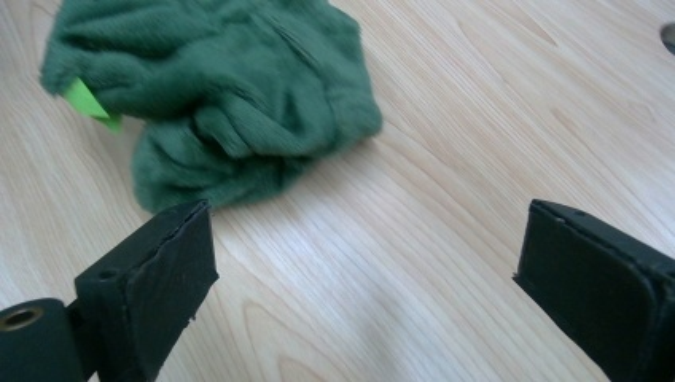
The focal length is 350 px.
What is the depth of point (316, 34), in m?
0.165
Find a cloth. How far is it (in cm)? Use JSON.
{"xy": [222, 94], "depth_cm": 13.0}
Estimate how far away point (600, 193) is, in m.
0.204
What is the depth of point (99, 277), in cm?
5.8
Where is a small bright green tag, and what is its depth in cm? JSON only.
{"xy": [89, 102], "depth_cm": 13.1}
